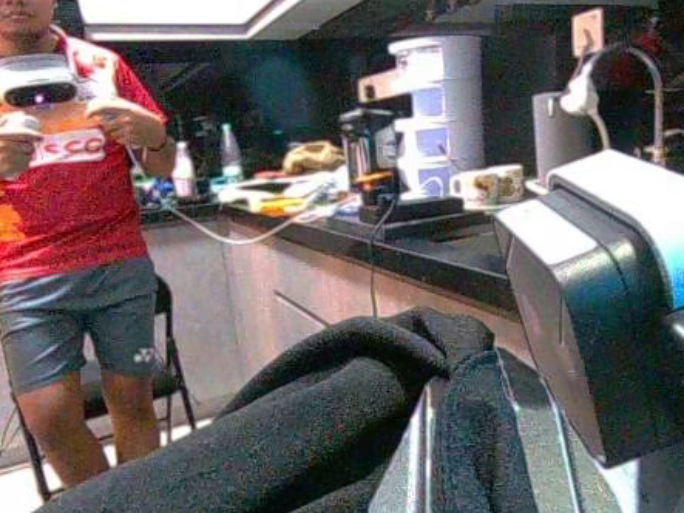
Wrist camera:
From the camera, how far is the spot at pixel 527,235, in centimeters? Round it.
13

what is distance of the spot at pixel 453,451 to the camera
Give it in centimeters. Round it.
8

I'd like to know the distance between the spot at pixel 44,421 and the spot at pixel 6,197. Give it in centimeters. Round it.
46

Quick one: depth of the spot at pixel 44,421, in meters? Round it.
1.30

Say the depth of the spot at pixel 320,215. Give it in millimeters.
1323

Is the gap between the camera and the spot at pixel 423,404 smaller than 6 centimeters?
no

